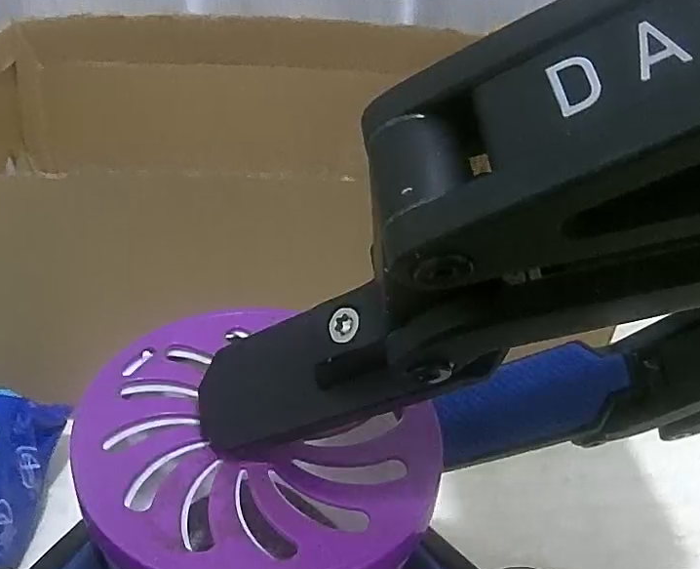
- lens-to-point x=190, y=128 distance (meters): 0.456
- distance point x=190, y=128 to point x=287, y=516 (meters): 0.380
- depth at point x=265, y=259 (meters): 0.250
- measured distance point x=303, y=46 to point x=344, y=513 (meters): 0.374
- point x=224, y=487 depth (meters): 0.117
